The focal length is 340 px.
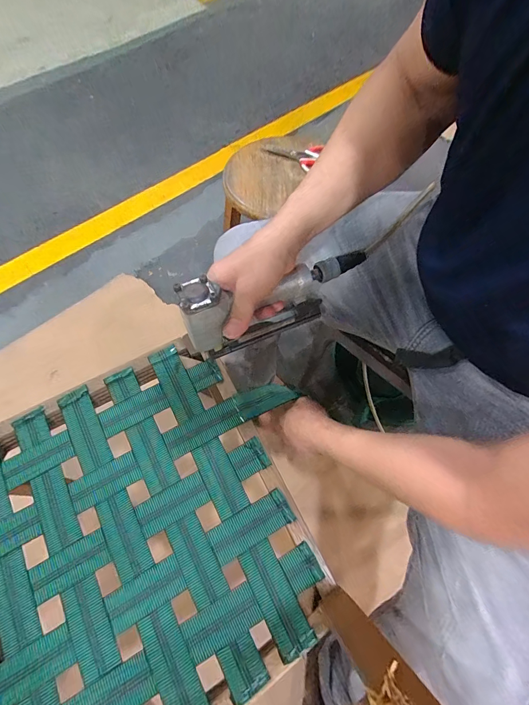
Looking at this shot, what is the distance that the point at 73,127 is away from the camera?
1480mm

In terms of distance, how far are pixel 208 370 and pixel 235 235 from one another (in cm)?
23.1

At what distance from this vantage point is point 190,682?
15.23 inches

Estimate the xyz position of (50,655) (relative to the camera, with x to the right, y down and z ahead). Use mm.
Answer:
(-248, 350, 397)

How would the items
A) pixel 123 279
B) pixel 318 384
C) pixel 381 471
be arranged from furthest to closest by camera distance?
pixel 123 279 > pixel 318 384 > pixel 381 471

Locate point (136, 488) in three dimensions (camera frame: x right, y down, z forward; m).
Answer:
(-0.175, 0.186, 0.470)

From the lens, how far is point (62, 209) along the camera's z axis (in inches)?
52.16

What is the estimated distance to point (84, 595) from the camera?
0.42 m

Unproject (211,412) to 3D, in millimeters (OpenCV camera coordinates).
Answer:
(-80, 92, 522)

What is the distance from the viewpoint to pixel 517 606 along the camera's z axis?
0.34 metres

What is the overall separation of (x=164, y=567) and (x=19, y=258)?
1155mm

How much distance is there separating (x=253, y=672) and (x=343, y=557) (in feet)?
1.57

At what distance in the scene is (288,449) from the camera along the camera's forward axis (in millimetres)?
617

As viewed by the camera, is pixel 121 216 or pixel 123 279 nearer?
pixel 123 279

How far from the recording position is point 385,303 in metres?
0.49

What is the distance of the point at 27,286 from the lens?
1134 millimetres

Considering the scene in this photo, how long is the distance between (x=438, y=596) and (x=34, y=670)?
1.514 ft

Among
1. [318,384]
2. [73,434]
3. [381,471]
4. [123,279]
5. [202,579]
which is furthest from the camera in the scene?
[123,279]

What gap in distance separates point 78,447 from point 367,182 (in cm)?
51.9

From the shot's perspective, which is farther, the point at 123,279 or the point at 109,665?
the point at 123,279

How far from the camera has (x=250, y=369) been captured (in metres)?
0.79

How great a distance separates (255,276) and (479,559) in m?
0.39

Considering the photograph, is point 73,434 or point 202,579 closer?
point 202,579
